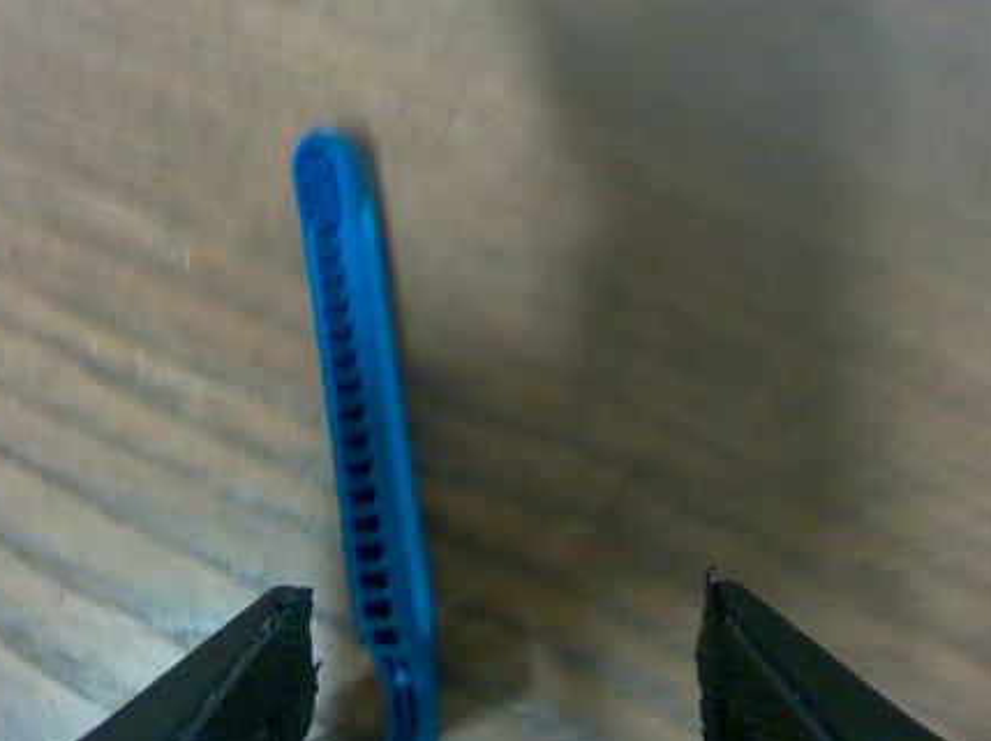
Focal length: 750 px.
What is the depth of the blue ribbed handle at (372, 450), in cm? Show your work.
Real span ≈ 1.2 cm
Edge pixels: (334, 456), (409, 445)
Span in the image = √((409 − 334)² + (456 − 445)²) = 76 px
Distance from the camera = focal length × real span ÷ span in the image = 750 × 1.2 ÷ 76 = 11.8 cm
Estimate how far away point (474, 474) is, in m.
0.129
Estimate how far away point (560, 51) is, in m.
0.143
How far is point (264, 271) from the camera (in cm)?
13.4
